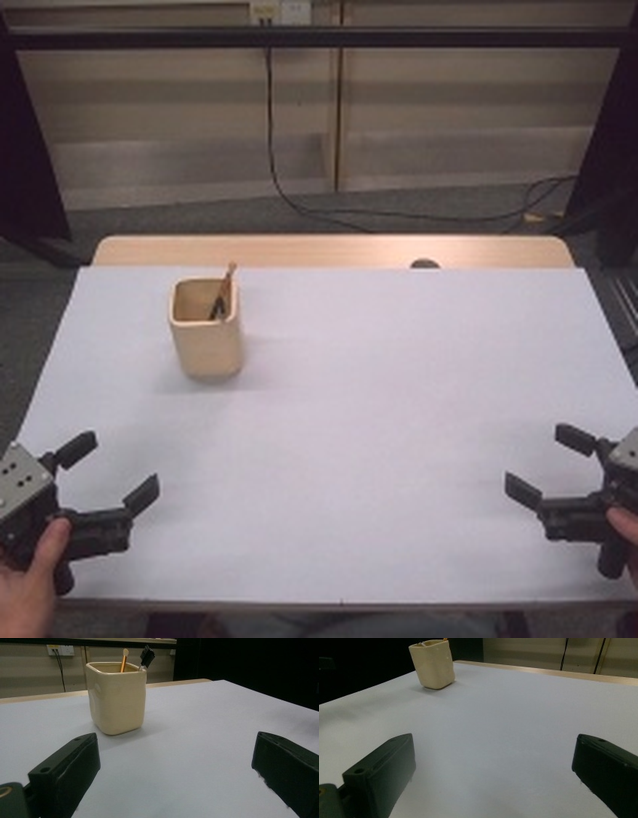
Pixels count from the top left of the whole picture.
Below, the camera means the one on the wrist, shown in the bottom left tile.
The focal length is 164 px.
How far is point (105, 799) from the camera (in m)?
0.19
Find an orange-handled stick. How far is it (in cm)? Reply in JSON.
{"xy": [124, 659], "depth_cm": 30.5}
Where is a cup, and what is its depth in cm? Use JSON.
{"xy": [116, 697], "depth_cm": 25.1}
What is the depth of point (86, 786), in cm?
7.6
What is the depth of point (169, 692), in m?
0.52
